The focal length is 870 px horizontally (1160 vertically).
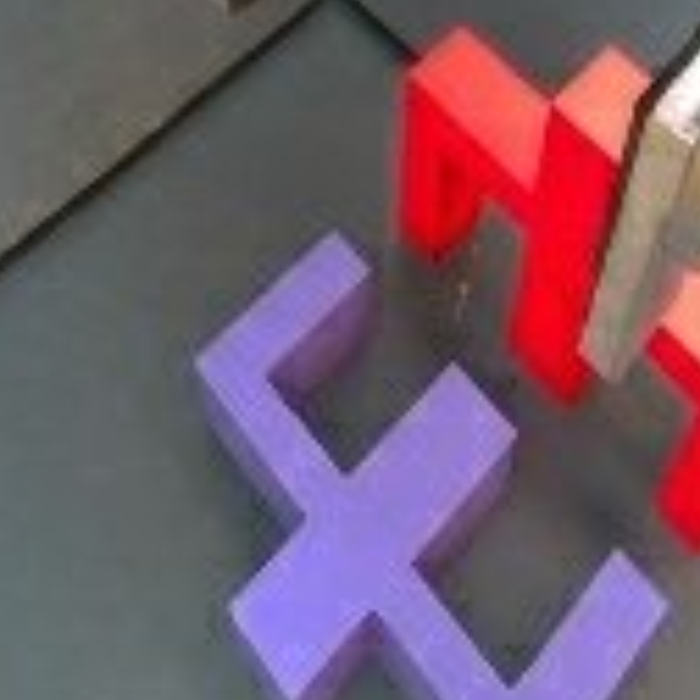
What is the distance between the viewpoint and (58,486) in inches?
12.79

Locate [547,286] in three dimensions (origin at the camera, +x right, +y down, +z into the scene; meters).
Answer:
(0.071, -0.017, 0.311)

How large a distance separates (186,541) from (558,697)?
0.135 meters

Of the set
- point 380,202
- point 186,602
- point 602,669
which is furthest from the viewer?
point 380,202

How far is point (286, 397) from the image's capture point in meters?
0.331

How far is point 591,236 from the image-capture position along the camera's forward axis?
10.98 inches

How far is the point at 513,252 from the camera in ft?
1.212

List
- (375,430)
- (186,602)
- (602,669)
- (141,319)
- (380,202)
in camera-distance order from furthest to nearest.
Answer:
(380,202), (141,319), (375,430), (186,602), (602,669)

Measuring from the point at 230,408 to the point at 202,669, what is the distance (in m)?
0.066

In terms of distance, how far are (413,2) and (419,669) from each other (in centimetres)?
24.7

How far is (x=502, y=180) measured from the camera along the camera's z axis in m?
0.305

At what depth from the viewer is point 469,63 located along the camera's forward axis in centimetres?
32.1

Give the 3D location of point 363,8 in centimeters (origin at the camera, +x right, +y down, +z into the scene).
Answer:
(0.7, -13.0, 43.6)

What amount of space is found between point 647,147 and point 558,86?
28.1 cm

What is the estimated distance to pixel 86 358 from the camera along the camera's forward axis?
348mm

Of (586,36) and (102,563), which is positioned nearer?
(102,563)

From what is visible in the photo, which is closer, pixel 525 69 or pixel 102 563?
pixel 102 563

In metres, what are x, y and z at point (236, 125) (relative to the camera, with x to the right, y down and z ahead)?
(-0.053, -0.078, 0.402)

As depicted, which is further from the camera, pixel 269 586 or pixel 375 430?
pixel 375 430

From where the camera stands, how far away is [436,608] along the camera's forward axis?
0.892 feet

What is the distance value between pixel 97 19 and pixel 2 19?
0.126 feet

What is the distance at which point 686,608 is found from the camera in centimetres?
30.2

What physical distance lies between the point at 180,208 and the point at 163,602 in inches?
5.33
